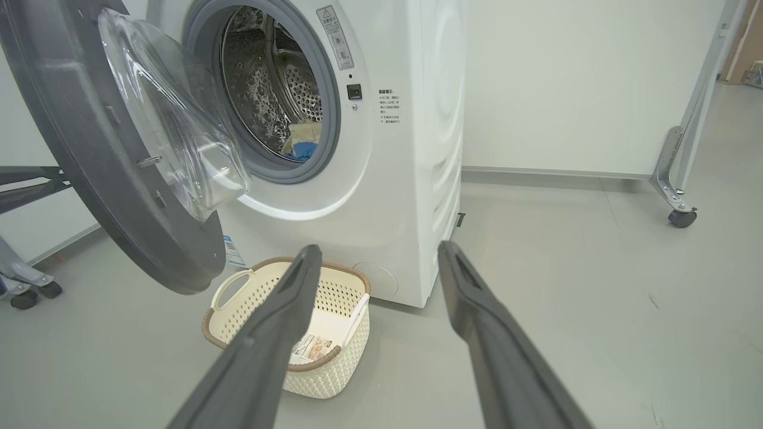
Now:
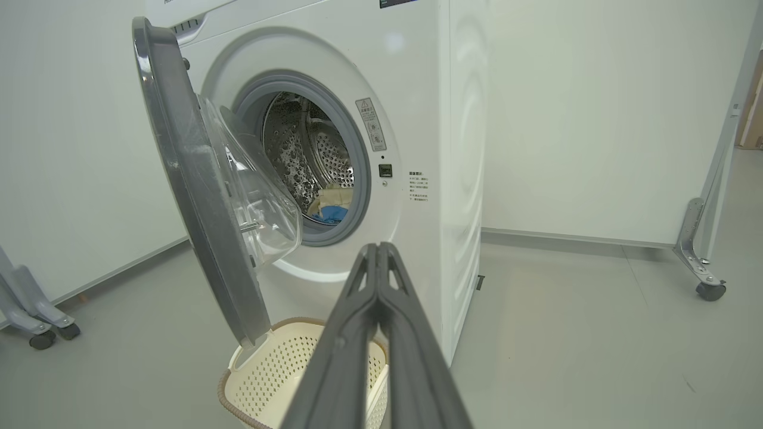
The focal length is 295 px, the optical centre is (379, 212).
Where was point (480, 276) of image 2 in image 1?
[461, 214]
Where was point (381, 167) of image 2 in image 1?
[350, 88]
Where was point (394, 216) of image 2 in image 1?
[367, 144]
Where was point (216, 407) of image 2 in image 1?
[205, 347]
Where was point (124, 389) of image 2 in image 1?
[113, 338]
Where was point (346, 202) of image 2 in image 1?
[318, 137]
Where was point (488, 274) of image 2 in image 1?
[469, 212]
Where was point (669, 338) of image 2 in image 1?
[639, 261]
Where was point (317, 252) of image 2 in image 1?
[289, 190]
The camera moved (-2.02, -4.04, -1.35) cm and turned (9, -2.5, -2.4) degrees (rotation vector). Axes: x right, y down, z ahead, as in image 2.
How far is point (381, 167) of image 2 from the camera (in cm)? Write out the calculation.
Same point in image 1: (350, 88)
Lens distortion: small
With the camera's turn undone = (350, 88) rotated by (-9, 2.5, 2.4) degrees = (368, 139)
Shift in y = 139 - 167 = -28 px
Pixels from centre = 139 - 212 = -73 px
Depth = (focal length * move down - pixels from centre * move ahead) / shift = (295 * (-4.04) - (-73) * (-1.35)) / (-28) = (-1191.8 - 98.55) / (-28) = -1290.35 / (-28) = 46.1 cm
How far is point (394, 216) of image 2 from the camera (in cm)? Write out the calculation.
Same point in image 1: (367, 144)
Lens distortion: small
With the camera's turn undone = (367, 144) rotated by (-9, 2.5, 2.4) degrees = (382, 191)
Shift in y = 191 - 216 = -25 px
Pixels from centre = 191 - 212 = -21 px
Depth = (focal length * move down - pixels from centre * move ahead) / shift = (295 * (-4.04) - (-21) * (-1.35)) / (-25) = (-1191.8 - 28.35) / (-25) = -1220.15 / (-25) = 48.8 cm
